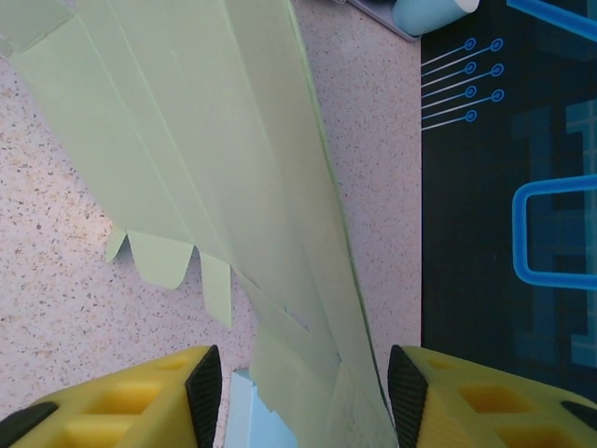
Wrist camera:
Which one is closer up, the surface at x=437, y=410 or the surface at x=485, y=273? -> the surface at x=437, y=410
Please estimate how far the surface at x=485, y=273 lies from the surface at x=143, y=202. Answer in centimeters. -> approximately 46.4 centimetres
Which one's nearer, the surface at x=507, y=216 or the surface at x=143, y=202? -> the surface at x=143, y=202
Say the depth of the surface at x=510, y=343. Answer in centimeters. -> approximately 48.5 centimetres
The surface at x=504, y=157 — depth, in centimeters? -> approximately 50.1 centimetres
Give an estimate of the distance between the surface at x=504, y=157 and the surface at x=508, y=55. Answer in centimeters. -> approximately 14.1 centimetres
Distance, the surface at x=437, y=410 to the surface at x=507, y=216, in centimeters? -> approximately 50.6 centimetres
